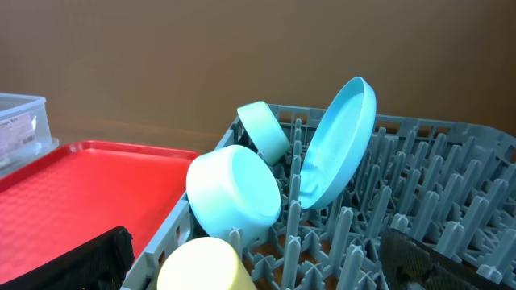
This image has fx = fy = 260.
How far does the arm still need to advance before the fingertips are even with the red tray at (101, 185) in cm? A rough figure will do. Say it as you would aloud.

twenty-nine centimetres

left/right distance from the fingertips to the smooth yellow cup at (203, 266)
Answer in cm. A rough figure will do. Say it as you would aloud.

four centimetres to the left

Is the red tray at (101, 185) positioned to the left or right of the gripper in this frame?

left

